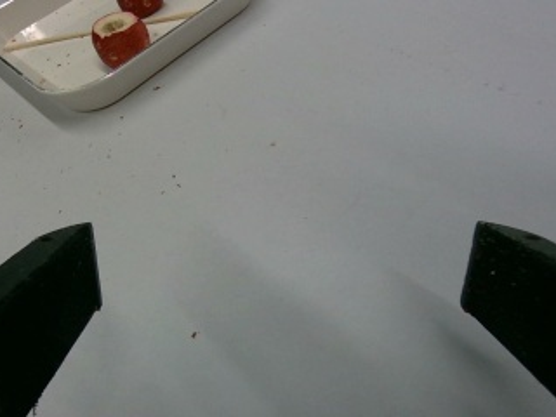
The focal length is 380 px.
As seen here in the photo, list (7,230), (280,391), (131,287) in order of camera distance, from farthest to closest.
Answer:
1. (7,230)
2. (131,287)
3. (280,391)

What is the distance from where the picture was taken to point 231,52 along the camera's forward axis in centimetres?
20.5

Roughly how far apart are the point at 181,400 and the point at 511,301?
8.8cm

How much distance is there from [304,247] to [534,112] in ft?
0.35

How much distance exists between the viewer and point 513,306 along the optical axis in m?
0.08

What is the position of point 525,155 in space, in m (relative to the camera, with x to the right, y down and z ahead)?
(0.088, -0.019, 0.143)

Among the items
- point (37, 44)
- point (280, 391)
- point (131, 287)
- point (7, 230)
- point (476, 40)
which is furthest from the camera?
point (37, 44)

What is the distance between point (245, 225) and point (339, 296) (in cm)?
4.2

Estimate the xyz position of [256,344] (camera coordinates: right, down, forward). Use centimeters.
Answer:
(-0.7, 4.1, 11.4)

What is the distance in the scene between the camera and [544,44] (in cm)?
17.6

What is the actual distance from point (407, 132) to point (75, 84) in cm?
17.7

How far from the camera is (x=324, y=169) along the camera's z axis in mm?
150

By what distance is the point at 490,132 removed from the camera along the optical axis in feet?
0.49

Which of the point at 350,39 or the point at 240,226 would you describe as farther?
the point at 350,39

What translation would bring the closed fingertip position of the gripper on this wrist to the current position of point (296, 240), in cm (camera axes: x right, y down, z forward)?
(0.7, 0.5, 2.1)

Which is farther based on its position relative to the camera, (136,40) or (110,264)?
(136,40)

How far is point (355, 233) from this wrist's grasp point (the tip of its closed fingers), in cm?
3.4

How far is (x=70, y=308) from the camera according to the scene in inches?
2.93

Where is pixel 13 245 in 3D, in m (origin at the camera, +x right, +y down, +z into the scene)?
(-0.110, 0.015, 0.146)

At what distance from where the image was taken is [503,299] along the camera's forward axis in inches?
3.19

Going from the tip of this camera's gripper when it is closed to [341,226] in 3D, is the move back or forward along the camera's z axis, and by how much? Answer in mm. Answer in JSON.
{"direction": "forward", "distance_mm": 22}

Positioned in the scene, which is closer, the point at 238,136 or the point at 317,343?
the point at 317,343

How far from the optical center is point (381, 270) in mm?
124

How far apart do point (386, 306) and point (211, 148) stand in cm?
9.6

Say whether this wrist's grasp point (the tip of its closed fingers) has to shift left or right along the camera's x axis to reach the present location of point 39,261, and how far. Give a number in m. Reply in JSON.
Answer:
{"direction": "left", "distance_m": 0.043}

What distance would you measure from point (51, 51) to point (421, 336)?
0.26m

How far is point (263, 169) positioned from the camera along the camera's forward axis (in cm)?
15.4
